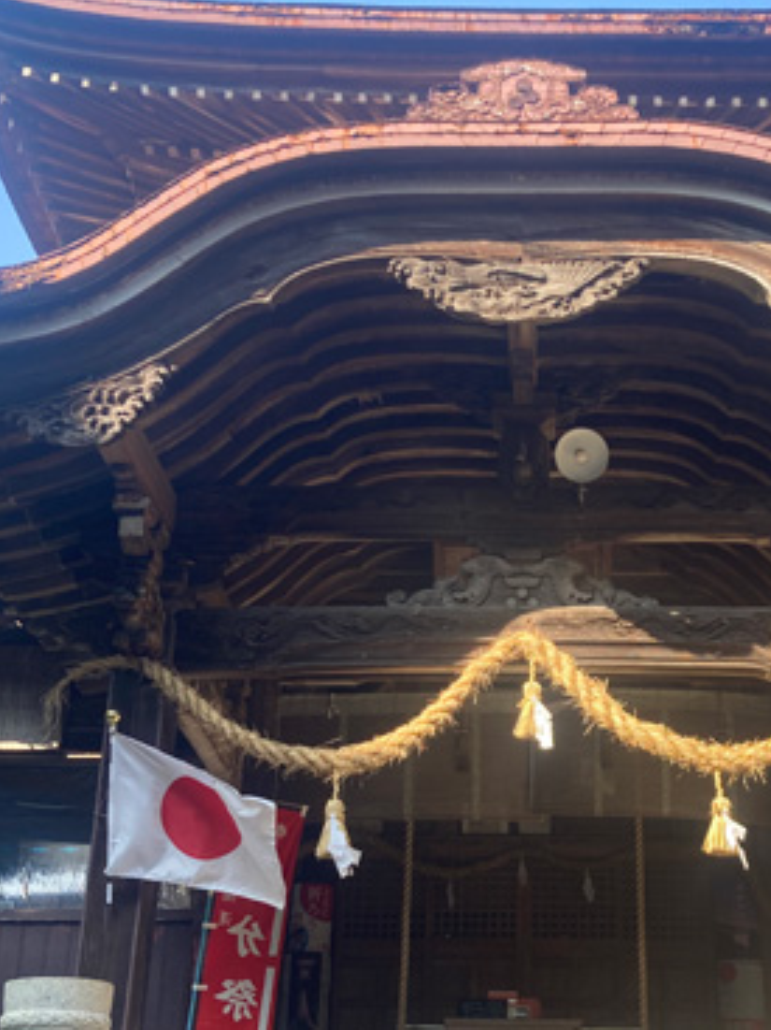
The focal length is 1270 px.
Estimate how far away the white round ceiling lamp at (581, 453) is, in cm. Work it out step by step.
Endpoints: (581, 426), (581, 486)
Real span: about 33.0 cm
Apparent span = 486 - 426 = 60 px
Depth = focal length * real span / apparent span = 1270 * 33.0 / 60 = 698.5 cm
